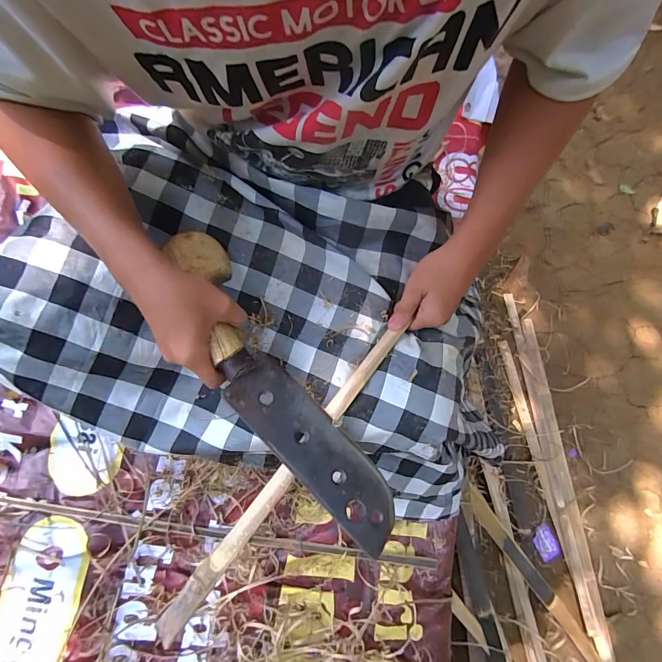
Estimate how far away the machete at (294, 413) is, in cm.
38.6
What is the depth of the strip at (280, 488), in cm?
37.9
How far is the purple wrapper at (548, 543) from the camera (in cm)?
99.7
